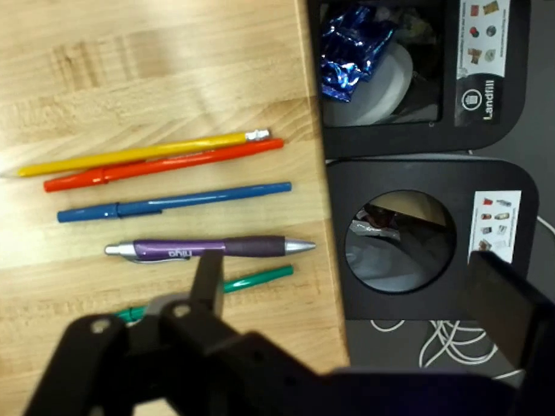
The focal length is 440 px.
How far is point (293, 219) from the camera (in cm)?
29.4
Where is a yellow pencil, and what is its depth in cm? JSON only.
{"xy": [137, 154], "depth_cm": 27.7}
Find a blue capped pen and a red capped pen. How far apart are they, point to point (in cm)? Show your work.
Blue capped pen: pixel (180, 199), depth ≈ 28.4 cm
Red capped pen: pixel (180, 162), depth ≈ 27.8 cm
Difference in the image plane ≈ 2.3 cm
Depth difference = 28.4 - 27.8 = 0.6 cm
Straight-line distance = sqrt(difference in the image plane^2 + depth difference^2) = sqrt(2.3^2 + 0.6^2) = 2.4 cm
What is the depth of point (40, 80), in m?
0.27
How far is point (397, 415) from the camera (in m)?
0.08
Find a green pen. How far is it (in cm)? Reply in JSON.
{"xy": [259, 278], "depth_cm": 29.8}
